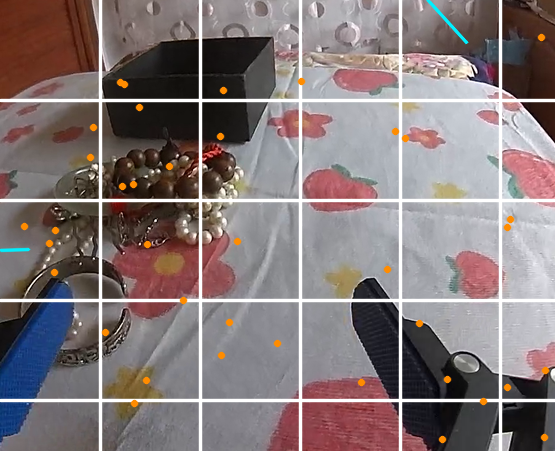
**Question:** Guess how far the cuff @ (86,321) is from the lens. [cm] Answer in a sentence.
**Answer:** Its depth is about 16.6cm.

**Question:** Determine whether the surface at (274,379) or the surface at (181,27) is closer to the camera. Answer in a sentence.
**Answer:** I'd say the surface at (274,379).

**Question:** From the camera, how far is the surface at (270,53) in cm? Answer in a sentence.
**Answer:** It's 33.6cm away.

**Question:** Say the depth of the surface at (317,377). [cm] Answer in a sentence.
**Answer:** It's roughly 14.9cm from the lens.

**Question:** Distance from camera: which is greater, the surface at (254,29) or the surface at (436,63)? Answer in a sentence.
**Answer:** It's the surface at (254,29).

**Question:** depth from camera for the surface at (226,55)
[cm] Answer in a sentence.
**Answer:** The depth is 36.0cm.

